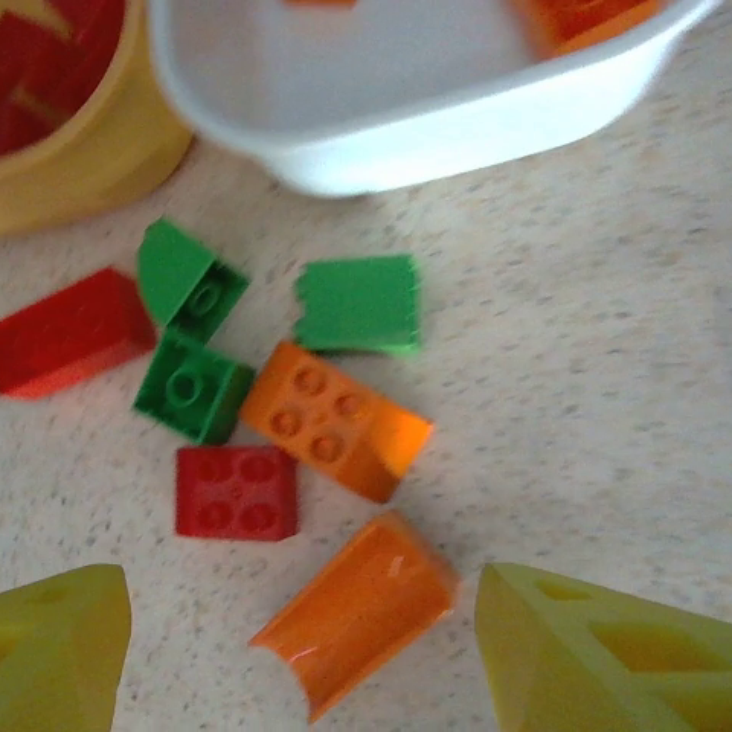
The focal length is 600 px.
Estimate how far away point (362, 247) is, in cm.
22.0
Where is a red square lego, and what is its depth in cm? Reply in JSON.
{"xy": [237, 493], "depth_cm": 20.2}
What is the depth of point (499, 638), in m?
0.08
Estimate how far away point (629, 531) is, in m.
0.18
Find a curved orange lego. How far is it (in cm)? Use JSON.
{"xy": [359, 610], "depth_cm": 17.8}
